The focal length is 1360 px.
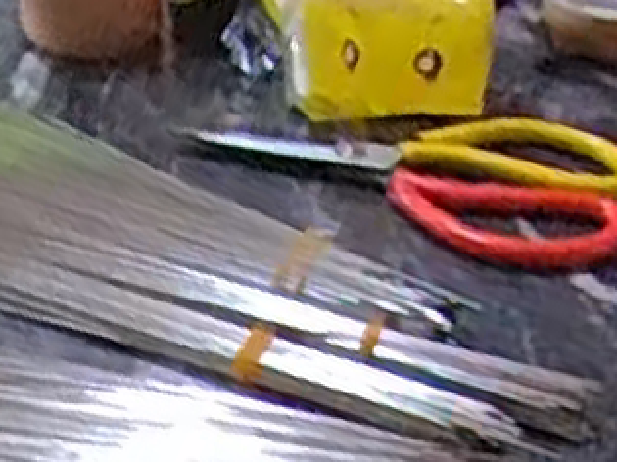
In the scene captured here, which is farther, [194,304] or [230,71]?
[230,71]

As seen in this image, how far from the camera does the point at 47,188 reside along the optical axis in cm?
61.6

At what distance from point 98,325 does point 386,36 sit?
0.284m

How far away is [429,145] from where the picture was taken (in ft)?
2.103

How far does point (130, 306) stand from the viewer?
0.543 m

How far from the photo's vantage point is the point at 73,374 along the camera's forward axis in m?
0.511

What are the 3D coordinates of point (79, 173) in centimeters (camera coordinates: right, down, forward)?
(-10.6, -2.7, 62.7)

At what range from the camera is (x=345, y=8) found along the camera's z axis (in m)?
0.739

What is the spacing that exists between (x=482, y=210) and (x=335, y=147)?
0.292 feet

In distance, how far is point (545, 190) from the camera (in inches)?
24.20

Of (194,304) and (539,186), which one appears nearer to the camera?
(194,304)

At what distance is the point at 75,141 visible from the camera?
2.125ft

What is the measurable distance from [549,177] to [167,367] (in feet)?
0.690

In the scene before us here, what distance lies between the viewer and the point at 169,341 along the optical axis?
0.523 metres

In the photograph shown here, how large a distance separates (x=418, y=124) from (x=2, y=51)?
295mm

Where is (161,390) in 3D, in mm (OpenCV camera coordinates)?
(-54, 58, 496)

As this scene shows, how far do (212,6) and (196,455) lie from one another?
1.280ft

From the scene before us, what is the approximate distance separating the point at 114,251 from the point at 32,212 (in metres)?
0.051

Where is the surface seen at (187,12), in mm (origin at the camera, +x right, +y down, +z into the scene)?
(-73, -131, 815)

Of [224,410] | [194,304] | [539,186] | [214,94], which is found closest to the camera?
[224,410]

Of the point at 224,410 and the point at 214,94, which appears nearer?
the point at 224,410

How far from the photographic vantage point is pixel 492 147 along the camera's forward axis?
2.113 feet

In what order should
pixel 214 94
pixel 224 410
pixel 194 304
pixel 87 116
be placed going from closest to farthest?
pixel 224 410 < pixel 194 304 < pixel 87 116 < pixel 214 94
